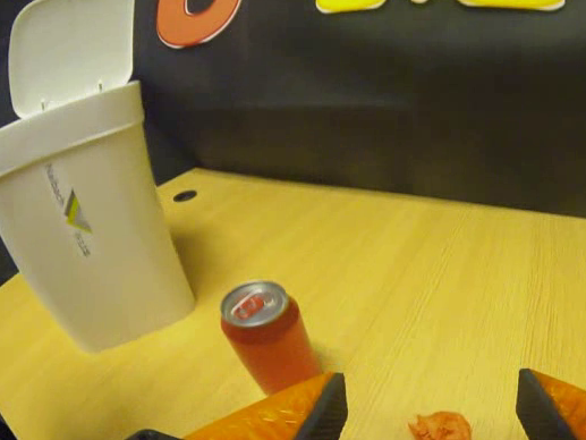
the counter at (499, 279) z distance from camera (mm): 382
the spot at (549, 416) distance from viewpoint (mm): 81
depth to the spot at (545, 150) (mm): 411
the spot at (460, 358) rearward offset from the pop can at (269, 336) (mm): 52
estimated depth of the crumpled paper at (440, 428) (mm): 231
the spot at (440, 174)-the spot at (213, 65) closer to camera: spot at (440, 174)
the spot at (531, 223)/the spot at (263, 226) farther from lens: spot at (263, 226)
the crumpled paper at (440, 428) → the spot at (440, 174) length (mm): 438
